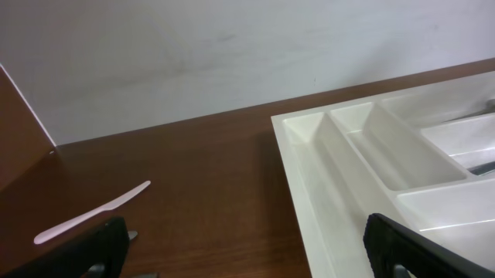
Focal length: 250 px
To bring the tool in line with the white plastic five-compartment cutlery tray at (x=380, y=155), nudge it right.
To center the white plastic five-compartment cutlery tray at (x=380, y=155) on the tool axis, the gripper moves 19cm right and 11cm down.
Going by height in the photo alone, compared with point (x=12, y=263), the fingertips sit higher.
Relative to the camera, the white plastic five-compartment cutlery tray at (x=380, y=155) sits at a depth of 37cm.
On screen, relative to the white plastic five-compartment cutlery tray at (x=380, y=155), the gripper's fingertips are lower.
